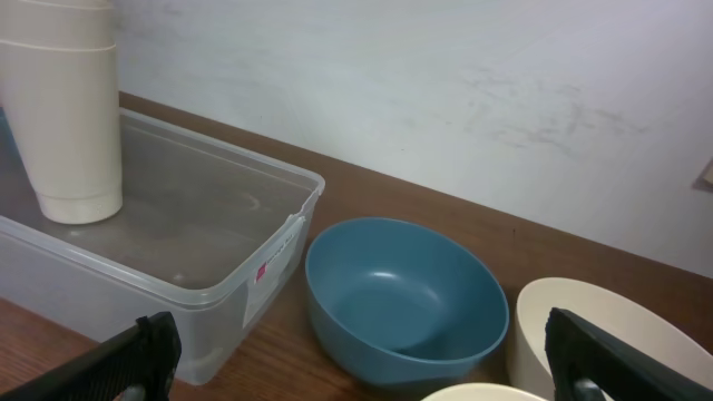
distance from fingertips to the blue bowl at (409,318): 26.7cm
the container at (192,255) horizontal offset from tool tip: 16.1cm to the left
TCP advance needed to reach the container at (192,255): 22.8cm
